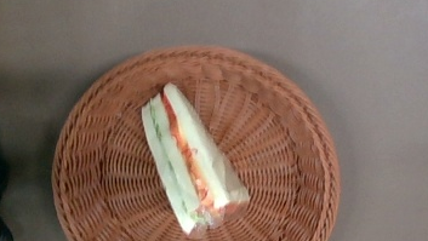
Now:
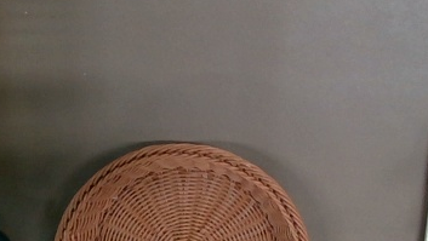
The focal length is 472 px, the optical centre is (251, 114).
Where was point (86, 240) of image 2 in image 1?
[89, 162]
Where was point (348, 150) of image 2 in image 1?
[378, 56]
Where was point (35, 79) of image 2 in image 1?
out of view
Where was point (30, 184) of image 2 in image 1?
[26, 103]
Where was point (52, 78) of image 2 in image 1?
out of view
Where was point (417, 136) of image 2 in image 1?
out of view
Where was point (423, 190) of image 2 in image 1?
out of view
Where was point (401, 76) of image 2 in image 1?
out of view
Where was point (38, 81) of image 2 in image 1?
out of view
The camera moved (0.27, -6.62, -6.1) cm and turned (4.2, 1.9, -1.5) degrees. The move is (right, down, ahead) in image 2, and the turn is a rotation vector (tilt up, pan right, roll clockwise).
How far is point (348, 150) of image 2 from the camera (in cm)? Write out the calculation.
Same point in image 1: (378, 56)
Lens distortion: small
Without the rotation = (378, 56) rotated by (-4.2, -1.9, 1.5) degrees = (362, 94)
Parallax in y = 94 - 150 = -56 px
Pixels from centre = 94 - 114 = -20 px
Depth = (focal length · move down - pixels from centre · move ahead) / parallax = (472 · (-6.62) - (-20) · (-6.1)) / (-56) = (-3124.64 - 122) / (-56) = -3246.64 / (-56) = 58.0 cm
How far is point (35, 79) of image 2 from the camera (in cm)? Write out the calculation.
Same point in image 1: out of view, so can't triangulate
Depth by eye ≈ 54.9 cm
